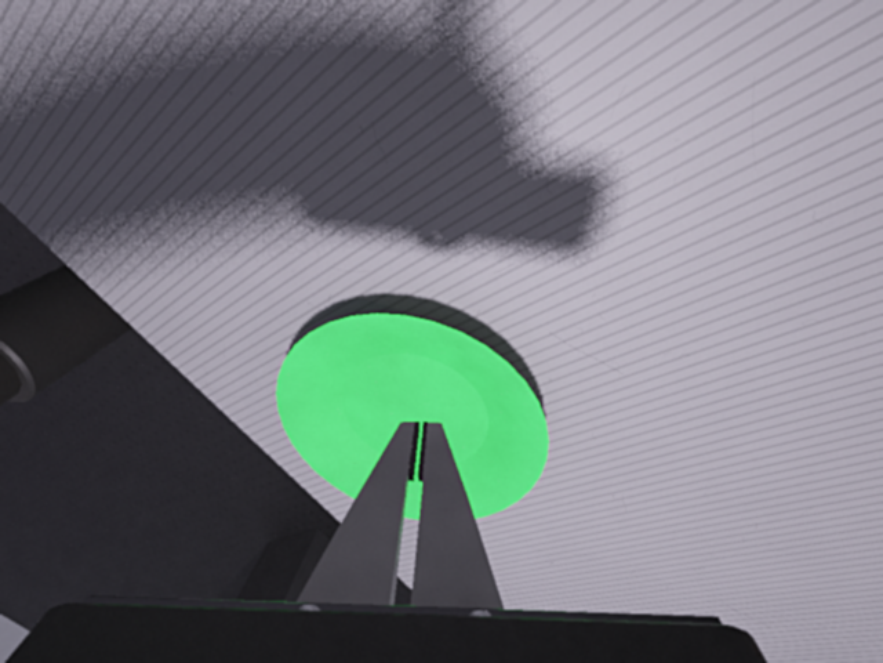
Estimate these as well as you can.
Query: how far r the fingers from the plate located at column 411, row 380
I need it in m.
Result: 0.164 meters
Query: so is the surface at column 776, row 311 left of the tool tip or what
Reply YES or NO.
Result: NO
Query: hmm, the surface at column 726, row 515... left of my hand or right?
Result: right
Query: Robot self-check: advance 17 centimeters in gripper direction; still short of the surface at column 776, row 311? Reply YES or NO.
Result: NO
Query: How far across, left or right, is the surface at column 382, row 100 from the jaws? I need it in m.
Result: 0.026 meters left
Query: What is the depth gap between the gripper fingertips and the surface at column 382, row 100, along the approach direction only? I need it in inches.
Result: 5.0 inches
